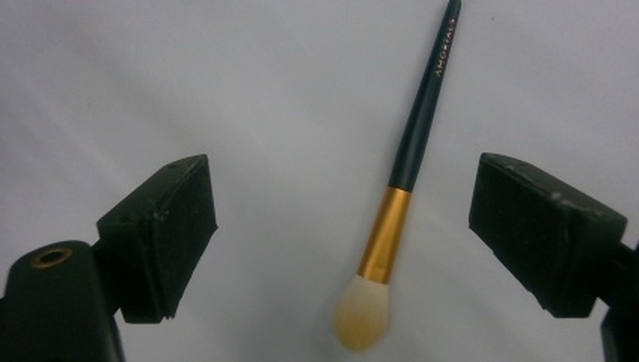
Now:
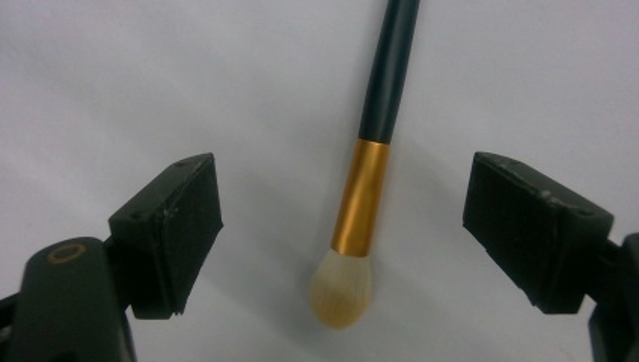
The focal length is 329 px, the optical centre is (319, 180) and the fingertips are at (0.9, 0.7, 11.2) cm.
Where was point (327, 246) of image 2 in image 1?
[353, 273]
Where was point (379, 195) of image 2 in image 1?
[401, 232]
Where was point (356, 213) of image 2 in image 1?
[381, 245]
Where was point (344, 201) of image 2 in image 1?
[372, 235]
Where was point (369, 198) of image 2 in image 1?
[394, 233]
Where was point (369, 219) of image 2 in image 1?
[392, 251]
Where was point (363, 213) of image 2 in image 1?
[387, 245]
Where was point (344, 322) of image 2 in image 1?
[363, 343]
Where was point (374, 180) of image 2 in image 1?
[399, 219]
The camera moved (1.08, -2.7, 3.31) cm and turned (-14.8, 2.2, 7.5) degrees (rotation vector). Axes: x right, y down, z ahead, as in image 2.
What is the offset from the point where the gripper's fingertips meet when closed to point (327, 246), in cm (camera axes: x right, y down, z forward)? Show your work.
Match in image 1: (353, 273)
Lens distortion: small
Corrected for the turn = (353, 273) rotated by (14.8, -2.2, -7.5) degrees = (345, 182)
Parallax in y = 182 - 246 = -64 px
Pixels from centre = 182 - 180 = 2 px
Depth = (focal length * move down - pixels from centre * move ahead) / parallax = (329 * (-2.7) - 2 * 3.31) / (-64) = (-888.3 - 6.62) / (-64) = -894.92 / (-64) = 14.0 cm
Right of the camera = (x - centre x) * depth / focal length = (327 - 319) * 14.0 / 329 = 0.3 cm
Down from the camera = (y - centre y) * depth / focal length = (246 - 180) * 14.0 / 329 = 2.8 cm
Offset = (right, down, depth) - fingertips = (0.3, 2.8, 14.0) - (0.9, 0.7, 11.2) = (-0.6, 2.1, 2.8) cm
Is that point where the fingertips would close? no
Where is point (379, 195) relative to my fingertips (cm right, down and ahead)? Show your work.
Match in image 1: (401, 232)
Lens distortion: small
Corrected for the turn = (401, 232) rotated by (14.8, -2.2, -7.5) degrees = (388, 136)
Parallax in y = 136 - 195 = -59 px
Pixels from centre = 136 - 180 = -44 px
Depth = (focal length * move down - pixels from centre * move ahead) / parallax = (329 * (-2.7) - (-44) * 3.31) / (-59) = (-888.3 - (-145.64)) / (-59) = -742.66 / (-59) = 12.6 cm
Right of the camera = (x - centre x) * depth / focal length = (379 - 319) * 12.6 / 329 = 2.3 cm
Down from the camera = (y - centre y) * depth / focal length = (195 - 180) * 12.6 / 329 = 0.6 cm
Offset = (right, down, depth) - fingertips = (2.3, 0.6, 12.6) - (0.9, 0.7, 11.2) = (1.4, -0.1, 1.4) cm
Is that point where the fingertips would close? maybe
